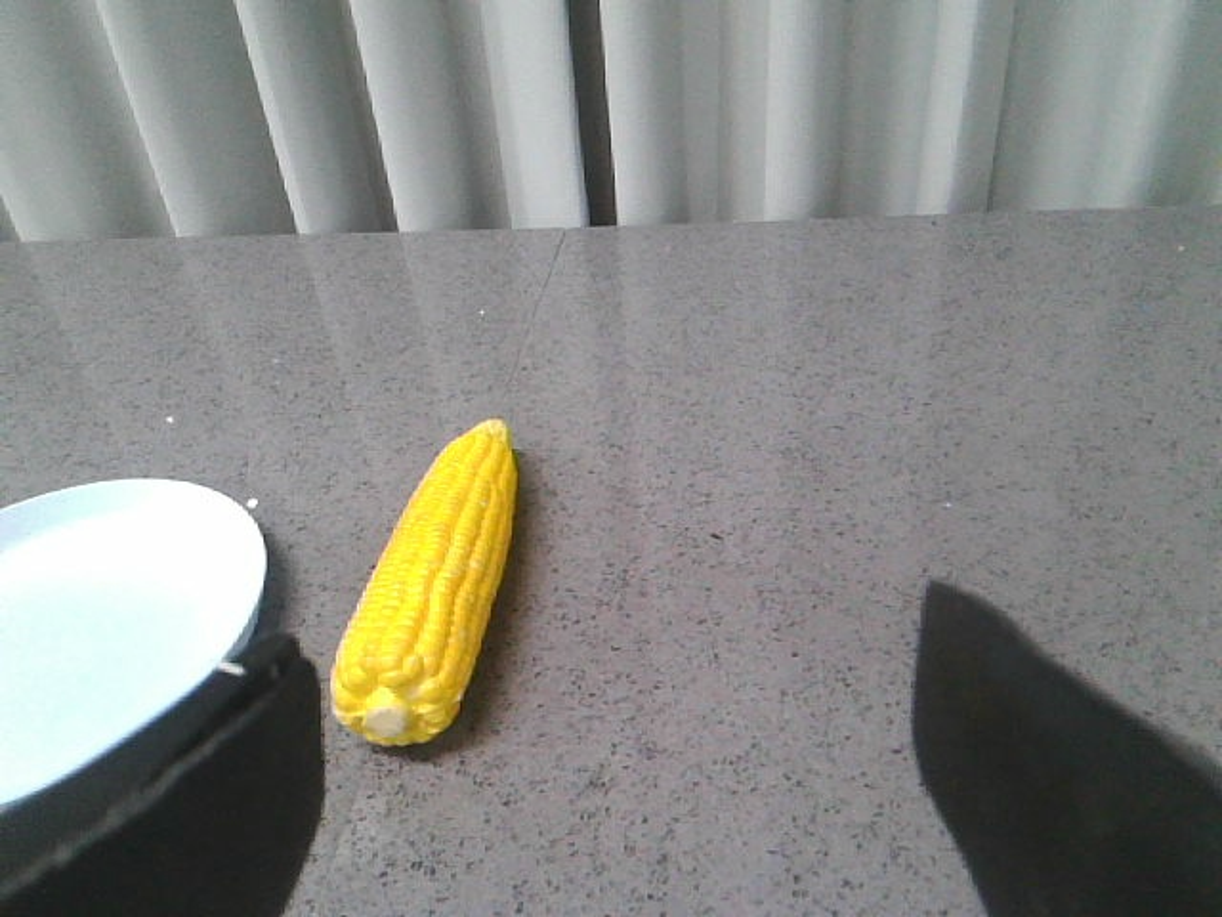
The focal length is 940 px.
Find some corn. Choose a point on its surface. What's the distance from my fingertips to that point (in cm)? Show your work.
Where the fingertips would meet: pixel (629, 694), depth ≈ 11.7 cm
Corn: pixel (409, 648), depth ≈ 32.2 cm
Ahead = object depth - fingertip depth = 32.2 - 11.7 = 20.5 cm
Right of the fingertips ≈ -7.0 cm
Down from the fingertips ≈ 4.1 cm
Straight-line distance = √(ahead² + right² + down²) = √(20.5² + (-7.0)² + 4.1²) = 22.0 cm
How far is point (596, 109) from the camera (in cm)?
70.4
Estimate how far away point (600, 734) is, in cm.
34.2
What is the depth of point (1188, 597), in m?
0.375
